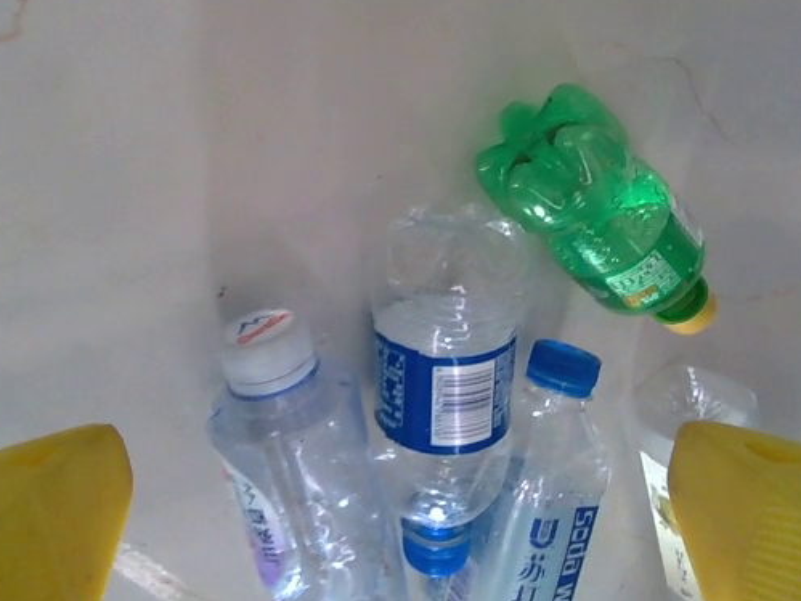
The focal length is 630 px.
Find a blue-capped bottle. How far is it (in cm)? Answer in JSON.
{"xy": [453, 270], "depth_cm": 22.4}
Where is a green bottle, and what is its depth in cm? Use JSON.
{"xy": [564, 174], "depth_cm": 25.0}
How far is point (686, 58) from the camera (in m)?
0.349
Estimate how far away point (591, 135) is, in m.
0.249
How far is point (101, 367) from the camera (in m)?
0.221
